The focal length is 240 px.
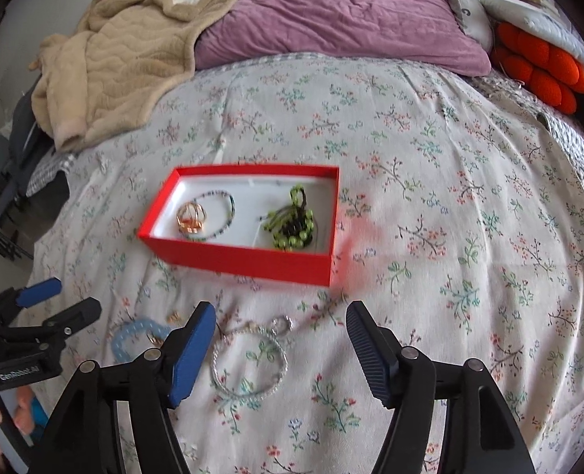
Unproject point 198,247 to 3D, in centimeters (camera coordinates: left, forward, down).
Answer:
(7.7, 18.8, 0.8)

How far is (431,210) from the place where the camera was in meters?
0.230

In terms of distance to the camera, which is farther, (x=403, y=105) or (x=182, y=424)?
(x=403, y=105)

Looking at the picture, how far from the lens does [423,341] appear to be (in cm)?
16.3

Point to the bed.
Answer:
(467, 166)

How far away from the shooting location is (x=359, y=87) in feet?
1.083

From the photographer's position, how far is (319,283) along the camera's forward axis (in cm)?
20.1

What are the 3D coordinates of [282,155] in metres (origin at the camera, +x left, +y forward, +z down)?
(0.012, 0.300, -0.106)

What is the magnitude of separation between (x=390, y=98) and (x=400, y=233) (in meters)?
0.240

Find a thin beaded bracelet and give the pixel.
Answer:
(227,210)

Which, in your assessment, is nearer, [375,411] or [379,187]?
[375,411]

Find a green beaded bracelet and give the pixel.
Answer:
(294,229)

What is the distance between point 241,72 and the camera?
40.2 centimetres

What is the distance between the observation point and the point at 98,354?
18.3cm

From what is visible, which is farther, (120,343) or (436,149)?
(436,149)

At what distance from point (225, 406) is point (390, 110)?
0.417m

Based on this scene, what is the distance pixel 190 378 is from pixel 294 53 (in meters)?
0.600

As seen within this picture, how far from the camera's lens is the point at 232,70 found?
0.421 meters

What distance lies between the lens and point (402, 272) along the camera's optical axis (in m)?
0.196

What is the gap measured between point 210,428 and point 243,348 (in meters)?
0.080
